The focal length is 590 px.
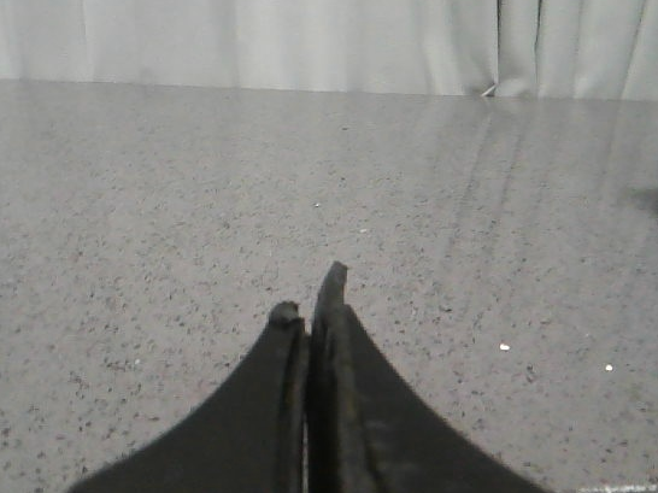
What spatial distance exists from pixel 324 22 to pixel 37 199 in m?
0.456

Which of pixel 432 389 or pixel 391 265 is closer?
pixel 432 389

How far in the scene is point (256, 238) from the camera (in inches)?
14.17

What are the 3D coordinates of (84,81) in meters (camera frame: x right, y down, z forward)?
(-0.309, -0.209, 0.737)

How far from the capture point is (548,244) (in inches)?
14.78

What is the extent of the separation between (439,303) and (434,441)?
23.5 centimetres

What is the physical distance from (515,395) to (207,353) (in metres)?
0.128

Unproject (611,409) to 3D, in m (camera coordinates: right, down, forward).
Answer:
(0.111, 0.064, 0.240)

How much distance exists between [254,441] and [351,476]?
0.45 inches

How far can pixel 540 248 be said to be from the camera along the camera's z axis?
1.212ft

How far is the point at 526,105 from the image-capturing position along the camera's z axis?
2.445ft

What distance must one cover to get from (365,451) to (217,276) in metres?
0.253

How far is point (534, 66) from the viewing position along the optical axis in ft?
2.549

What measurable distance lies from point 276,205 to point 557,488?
0.258m

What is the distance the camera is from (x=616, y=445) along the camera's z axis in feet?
0.729

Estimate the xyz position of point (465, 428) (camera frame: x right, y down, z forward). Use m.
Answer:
(0.050, 0.067, 0.225)

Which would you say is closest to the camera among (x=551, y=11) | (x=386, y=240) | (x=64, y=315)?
(x=64, y=315)

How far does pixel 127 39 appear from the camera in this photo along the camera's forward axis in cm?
71.3

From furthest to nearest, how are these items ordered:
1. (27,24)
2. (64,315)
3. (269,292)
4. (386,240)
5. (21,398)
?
(27,24) → (386,240) → (269,292) → (64,315) → (21,398)

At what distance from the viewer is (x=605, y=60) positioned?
0.785 metres

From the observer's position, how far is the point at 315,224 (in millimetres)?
383

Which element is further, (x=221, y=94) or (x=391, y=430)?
(x=221, y=94)

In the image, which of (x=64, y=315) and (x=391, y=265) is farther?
(x=391, y=265)
